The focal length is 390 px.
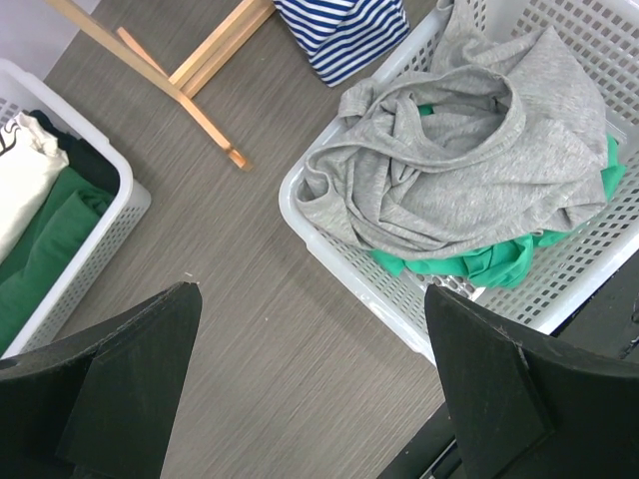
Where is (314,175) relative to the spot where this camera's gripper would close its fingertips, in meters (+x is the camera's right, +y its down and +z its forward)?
(-0.002, -0.078, 0.205)

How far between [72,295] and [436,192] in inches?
17.60

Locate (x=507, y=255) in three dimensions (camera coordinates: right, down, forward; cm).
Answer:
(18.1, 1.4, 37.8)

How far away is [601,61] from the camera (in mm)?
375

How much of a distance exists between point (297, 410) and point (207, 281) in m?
0.194

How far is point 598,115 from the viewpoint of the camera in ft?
1.145

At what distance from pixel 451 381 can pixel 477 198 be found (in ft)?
0.864

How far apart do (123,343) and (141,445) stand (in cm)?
3.0

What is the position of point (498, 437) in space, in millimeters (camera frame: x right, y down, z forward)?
(41, 46, 90)

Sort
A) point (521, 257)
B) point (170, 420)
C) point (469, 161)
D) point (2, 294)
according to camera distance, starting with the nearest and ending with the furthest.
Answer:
point (170, 420) → point (469, 161) → point (521, 257) → point (2, 294)

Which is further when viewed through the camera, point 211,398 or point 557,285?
point 211,398

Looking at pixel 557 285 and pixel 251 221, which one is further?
pixel 251 221

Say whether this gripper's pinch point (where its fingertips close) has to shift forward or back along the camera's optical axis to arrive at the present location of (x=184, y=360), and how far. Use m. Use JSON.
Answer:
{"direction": "back", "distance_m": 0.019}

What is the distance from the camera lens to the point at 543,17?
0.380 m

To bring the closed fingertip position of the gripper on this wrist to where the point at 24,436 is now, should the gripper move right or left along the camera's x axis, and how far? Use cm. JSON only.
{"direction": "left", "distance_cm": 4.2}

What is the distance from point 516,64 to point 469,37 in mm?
55

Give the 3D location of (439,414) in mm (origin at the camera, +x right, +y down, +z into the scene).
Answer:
(135, 196, 440)

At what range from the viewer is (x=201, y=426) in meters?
0.493

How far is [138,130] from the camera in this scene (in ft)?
1.757

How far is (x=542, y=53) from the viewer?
0.358m

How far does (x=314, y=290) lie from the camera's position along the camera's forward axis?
47.4 centimetres

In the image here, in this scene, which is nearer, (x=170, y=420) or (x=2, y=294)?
(x=170, y=420)

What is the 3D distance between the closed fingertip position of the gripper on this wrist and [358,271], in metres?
0.220

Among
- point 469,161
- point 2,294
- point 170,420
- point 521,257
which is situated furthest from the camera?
point 2,294

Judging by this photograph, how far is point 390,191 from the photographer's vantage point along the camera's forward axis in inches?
14.05

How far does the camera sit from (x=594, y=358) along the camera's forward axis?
7.8cm
